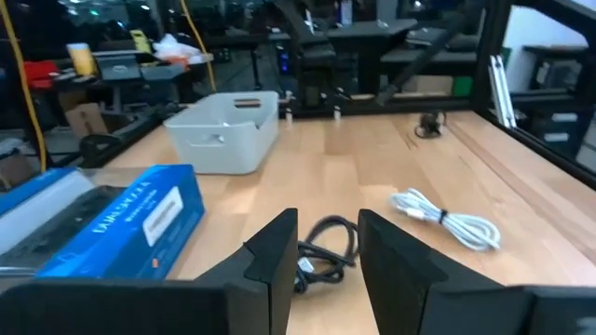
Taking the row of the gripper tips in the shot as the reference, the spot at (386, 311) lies below it.
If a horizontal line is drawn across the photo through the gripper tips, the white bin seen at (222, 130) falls above it.
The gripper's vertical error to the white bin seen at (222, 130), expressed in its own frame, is 38 millimetres down.
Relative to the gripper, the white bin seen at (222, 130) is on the left.
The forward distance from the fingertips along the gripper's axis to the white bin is 325 millimetres.
